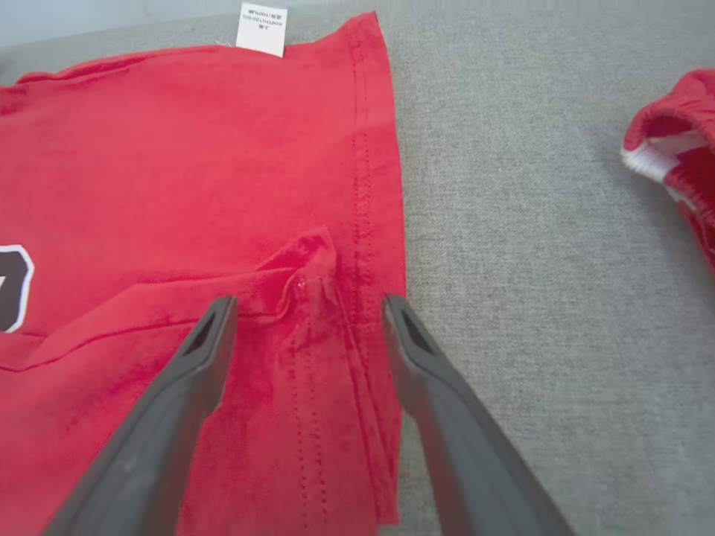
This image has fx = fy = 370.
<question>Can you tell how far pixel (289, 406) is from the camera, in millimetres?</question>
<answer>108</answer>
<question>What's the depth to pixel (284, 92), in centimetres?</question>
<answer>17.4</answer>
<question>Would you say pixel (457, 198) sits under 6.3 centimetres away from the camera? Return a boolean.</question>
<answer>false</answer>
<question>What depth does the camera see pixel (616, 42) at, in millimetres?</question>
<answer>199</answer>
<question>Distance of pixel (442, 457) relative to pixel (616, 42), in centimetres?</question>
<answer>23.4</answer>
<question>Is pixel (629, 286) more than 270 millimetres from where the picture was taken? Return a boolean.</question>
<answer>false</answer>
